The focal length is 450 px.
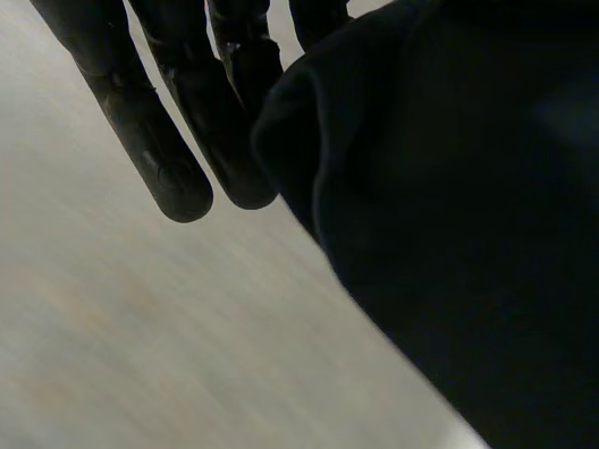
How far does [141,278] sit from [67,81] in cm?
26.9

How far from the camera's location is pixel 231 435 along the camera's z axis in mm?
516

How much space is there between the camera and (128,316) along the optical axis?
522 mm

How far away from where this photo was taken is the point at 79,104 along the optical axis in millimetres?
554

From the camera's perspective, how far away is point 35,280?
51.6 centimetres

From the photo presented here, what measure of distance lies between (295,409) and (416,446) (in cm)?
15.4

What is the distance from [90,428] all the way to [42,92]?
0.406m

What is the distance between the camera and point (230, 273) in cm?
54.4

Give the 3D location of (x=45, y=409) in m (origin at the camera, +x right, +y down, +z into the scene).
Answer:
(-0.281, 0.206, 0.497)

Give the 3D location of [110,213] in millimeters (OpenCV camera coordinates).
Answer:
(-228, -13, 538)

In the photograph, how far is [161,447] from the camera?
0.505 m

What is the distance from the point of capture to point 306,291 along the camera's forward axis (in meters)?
0.551

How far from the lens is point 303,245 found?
559mm

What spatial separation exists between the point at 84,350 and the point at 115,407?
7.3cm

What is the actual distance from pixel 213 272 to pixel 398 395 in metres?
0.270

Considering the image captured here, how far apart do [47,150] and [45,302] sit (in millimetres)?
183

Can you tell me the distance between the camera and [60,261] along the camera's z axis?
52.3cm

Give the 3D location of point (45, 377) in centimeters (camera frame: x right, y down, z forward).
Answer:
(-28.5, 17.1, 50.2)
